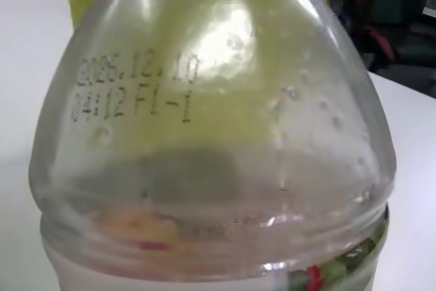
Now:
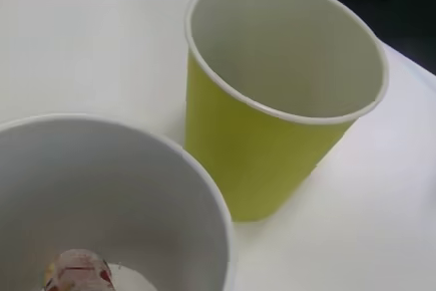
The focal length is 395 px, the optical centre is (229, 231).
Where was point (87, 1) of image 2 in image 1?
[46, 18]
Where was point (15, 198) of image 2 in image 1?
out of view
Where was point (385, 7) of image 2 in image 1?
hidden
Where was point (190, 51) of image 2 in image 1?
out of view
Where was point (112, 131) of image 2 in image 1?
out of view
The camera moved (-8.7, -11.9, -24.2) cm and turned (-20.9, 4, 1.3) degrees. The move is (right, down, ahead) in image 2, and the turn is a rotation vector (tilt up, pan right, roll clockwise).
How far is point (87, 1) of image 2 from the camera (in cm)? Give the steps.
Match in image 1: (46, 18)
Lens distortion: small
Corrected for the turn = (46, 18) rotated by (20.9, -4, -1.3) degrees = (-71, -238)
Parallax in y = -238 - 1 = -239 px
Pixels from centre = -238 - 231 = -469 px
Depth = (focal length * move down - pixels from centre * move ahead) / parallax = (395 * (-11.9) - (-469) * (-24.2)) / (-239) = (-4700.5 - 11349.8) / (-239) = -16050.3 / (-239) = 67.2 cm
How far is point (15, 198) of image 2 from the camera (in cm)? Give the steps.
Match in image 1: out of view, so can't triangulate
Depth ≈ 32.3 cm
